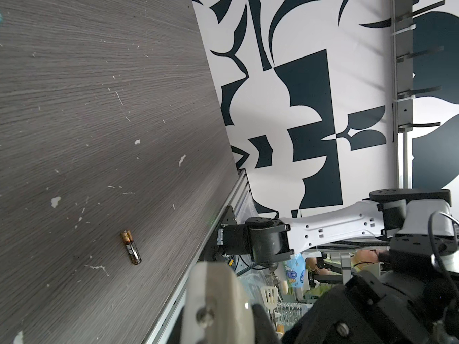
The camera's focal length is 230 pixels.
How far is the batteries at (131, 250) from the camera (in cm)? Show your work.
Physical size: about 4.4 cm
Edges: (124, 230), (137, 264)
Size in the image = sqrt((137 - 124)^2 + (264 - 230)^2) = 36 px
Depth = focal length * physical size / size in the image = 230 * 4.4 / 36 = 28.1 cm
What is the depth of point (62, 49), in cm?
23.6
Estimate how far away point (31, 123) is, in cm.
20.1
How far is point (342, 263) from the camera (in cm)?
78.8
